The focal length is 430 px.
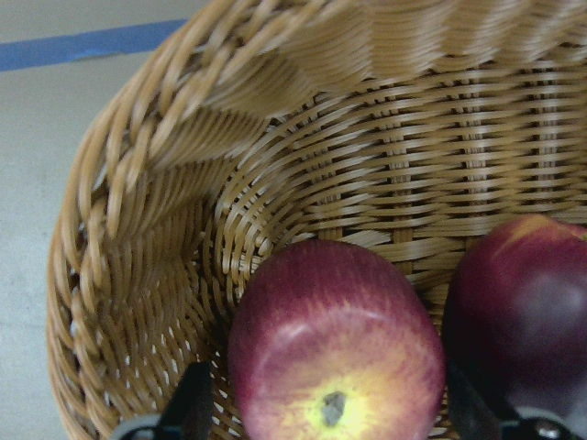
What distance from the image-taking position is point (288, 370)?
0.414ft

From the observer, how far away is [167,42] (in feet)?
0.36

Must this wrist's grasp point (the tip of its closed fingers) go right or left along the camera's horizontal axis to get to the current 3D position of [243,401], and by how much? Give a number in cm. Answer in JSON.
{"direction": "left", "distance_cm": 2.8}

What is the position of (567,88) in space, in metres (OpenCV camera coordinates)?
(0.116, -0.056, 0.181)

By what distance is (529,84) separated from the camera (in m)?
0.18

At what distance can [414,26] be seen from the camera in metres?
0.14

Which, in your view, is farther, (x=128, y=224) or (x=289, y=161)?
(x=289, y=161)

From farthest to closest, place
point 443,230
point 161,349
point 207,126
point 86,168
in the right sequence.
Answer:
point 443,230 → point 161,349 → point 207,126 → point 86,168

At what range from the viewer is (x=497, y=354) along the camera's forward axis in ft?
0.48

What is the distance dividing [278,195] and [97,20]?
0.318 feet

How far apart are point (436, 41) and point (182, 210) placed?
113 millimetres

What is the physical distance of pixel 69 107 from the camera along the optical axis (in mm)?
170

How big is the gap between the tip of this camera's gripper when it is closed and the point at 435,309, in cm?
7.3

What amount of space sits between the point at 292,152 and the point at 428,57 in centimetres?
6.4

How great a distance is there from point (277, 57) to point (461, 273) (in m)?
0.11

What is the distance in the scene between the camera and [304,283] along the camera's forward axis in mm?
135

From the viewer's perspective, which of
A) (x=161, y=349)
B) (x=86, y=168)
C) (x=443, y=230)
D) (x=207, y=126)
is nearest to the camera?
(x=86, y=168)

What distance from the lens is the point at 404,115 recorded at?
17.6cm

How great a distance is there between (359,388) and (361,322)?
0.067 ft

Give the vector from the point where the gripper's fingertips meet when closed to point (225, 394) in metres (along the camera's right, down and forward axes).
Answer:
(-0.044, 0.022, 0.034)

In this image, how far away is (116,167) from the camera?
115mm

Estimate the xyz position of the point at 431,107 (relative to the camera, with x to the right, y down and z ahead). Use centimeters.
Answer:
(5.7, -4.7, 17.8)

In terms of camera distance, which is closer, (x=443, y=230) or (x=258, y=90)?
(x=258, y=90)

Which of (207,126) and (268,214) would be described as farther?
(268,214)

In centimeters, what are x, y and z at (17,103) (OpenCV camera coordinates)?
(-10.9, -4.6, 16.7)

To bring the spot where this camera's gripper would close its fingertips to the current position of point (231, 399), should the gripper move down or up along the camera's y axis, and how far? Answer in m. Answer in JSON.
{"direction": "down", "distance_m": 0.024}

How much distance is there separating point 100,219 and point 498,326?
13.2cm
